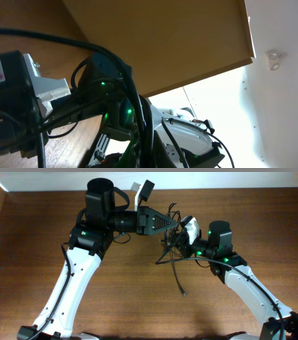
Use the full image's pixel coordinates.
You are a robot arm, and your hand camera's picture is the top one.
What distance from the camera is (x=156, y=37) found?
2.604 ft

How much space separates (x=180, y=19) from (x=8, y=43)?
26.56 inches

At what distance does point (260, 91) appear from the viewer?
2679 millimetres

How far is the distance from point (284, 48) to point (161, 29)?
2.597 meters

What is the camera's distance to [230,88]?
9.139 feet

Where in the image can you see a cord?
(138, 116)

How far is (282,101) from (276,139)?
0.856m

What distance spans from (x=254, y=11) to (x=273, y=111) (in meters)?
1.822

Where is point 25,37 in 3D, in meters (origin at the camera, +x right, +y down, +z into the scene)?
(-0.418, -0.158, 0.507)

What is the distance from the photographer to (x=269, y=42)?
2368 millimetres

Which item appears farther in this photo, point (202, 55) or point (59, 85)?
point (202, 55)

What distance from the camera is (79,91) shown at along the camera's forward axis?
0.215m

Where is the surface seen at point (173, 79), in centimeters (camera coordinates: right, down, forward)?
(14.2, -3.0, 89.4)

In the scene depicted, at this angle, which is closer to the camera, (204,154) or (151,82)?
(204,154)

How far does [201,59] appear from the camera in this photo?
81.6 cm

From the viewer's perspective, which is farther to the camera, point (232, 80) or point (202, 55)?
point (232, 80)

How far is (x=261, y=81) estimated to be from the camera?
8.591 feet

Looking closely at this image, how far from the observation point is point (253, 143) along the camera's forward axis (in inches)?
125.56
